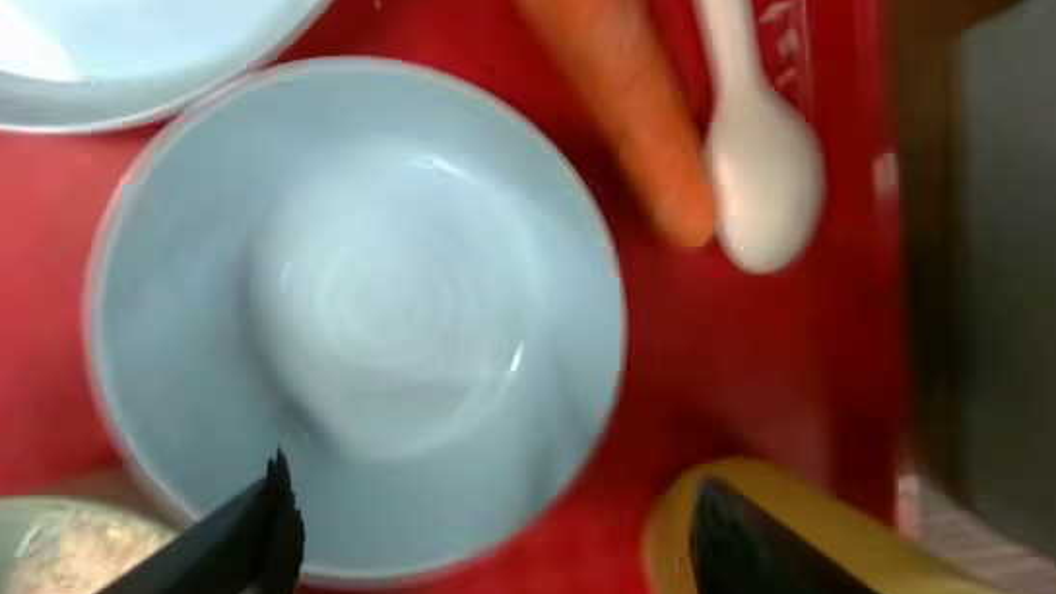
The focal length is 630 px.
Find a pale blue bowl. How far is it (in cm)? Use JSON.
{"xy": [362, 315], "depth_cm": 18.5}
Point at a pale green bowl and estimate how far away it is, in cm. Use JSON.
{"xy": [51, 567], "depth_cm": 18.8}
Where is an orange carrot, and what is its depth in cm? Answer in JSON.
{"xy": [602, 72], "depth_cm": 15.9}
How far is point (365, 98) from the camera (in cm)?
14.6
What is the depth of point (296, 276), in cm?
18.2
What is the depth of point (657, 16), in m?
0.176
